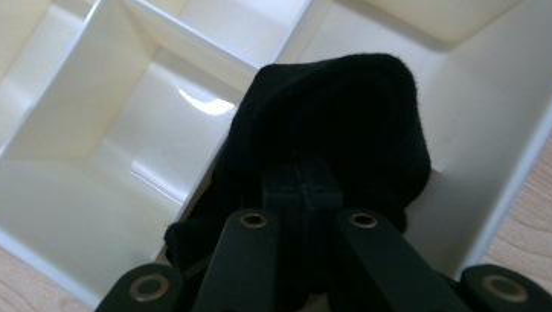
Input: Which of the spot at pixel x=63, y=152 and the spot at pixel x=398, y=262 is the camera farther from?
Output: the spot at pixel x=63, y=152
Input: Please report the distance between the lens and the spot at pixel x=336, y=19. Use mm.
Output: roughly 145 millimeters
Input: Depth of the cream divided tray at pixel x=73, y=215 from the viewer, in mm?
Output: roughly 91 millimeters
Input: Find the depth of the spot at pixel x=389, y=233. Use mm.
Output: roughly 67 millimeters
